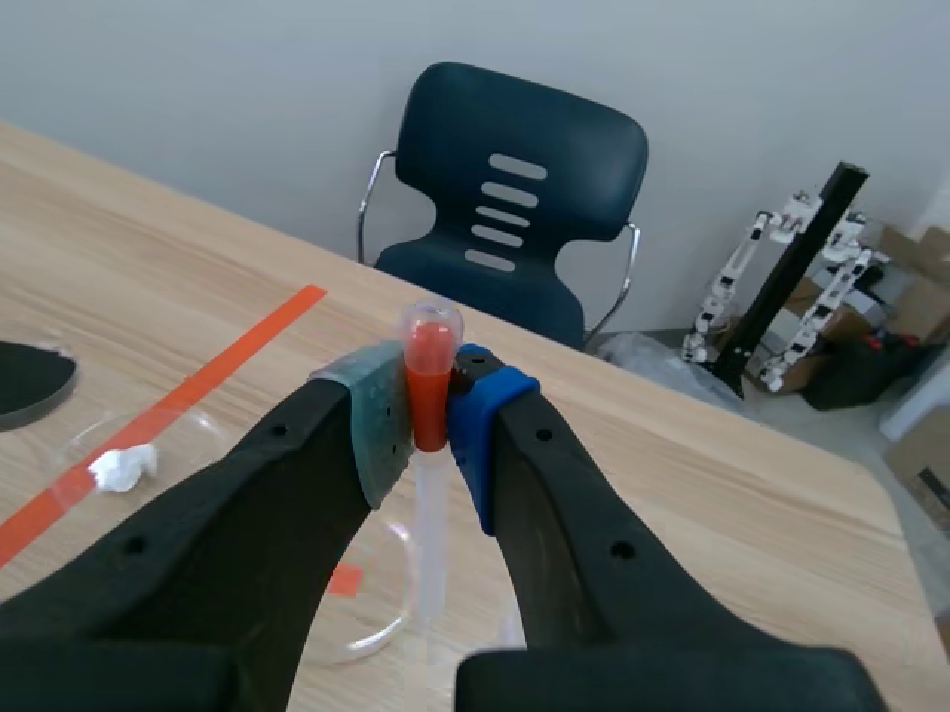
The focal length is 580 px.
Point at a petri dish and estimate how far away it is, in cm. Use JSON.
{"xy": [367, 601], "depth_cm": 31.6}
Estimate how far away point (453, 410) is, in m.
0.109
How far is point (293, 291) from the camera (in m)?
0.513
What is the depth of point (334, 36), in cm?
104.8
